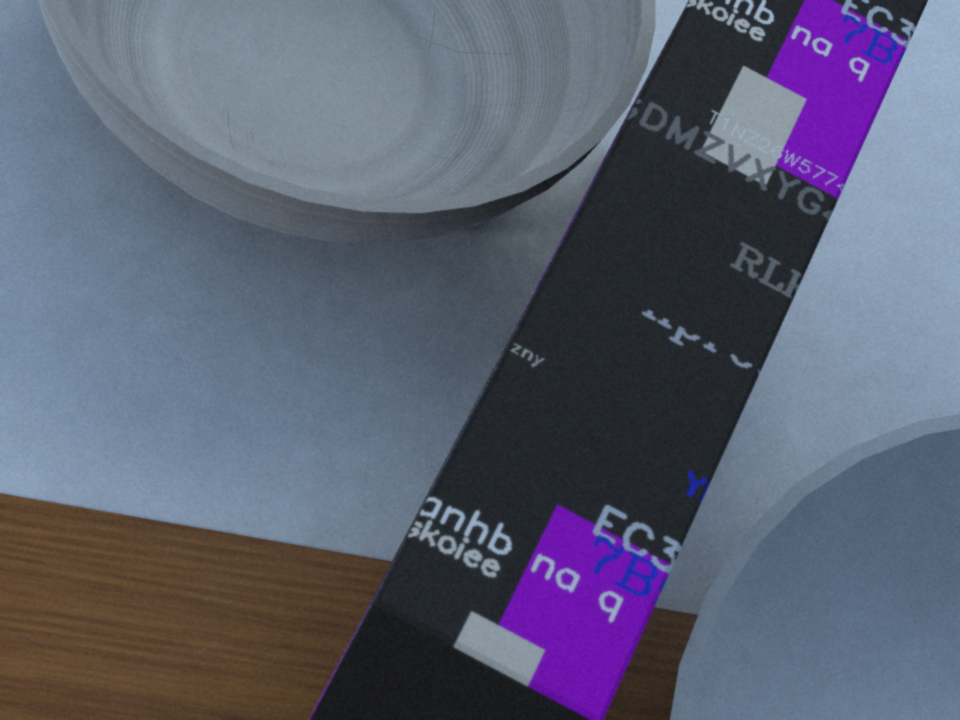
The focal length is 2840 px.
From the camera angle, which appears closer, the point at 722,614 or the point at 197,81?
the point at 722,614

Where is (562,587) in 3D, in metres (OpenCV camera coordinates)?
(0.013, 0.035, 0.437)

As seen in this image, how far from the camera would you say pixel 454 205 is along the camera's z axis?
0.531 metres

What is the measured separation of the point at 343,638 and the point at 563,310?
0.096m

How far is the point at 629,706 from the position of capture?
53.6 centimetres

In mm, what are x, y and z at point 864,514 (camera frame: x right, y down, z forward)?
(73, 29, 538)

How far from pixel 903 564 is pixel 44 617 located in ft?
0.538

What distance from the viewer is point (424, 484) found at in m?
0.550

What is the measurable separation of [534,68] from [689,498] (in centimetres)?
16.5

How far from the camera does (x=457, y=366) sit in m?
0.566

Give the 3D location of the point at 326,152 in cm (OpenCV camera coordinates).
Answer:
(-3.1, -4.2, 58.0)

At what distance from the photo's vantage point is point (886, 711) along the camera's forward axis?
1.789ft

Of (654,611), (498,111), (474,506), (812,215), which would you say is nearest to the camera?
(474,506)

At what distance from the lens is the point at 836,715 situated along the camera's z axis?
53.8cm

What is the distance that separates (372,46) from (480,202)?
0.077 meters

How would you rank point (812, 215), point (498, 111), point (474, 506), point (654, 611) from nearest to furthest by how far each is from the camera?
1. point (474, 506)
2. point (812, 215)
3. point (654, 611)
4. point (498, 111)

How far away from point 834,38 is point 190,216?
13.7 cm

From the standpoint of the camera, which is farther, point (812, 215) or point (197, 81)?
point (197, 81)

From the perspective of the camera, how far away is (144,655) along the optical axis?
0.515 metres

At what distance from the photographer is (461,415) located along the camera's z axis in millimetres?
561

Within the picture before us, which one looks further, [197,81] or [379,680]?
[197,81]

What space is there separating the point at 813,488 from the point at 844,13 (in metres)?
0.087

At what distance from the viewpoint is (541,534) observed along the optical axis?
1.446ft
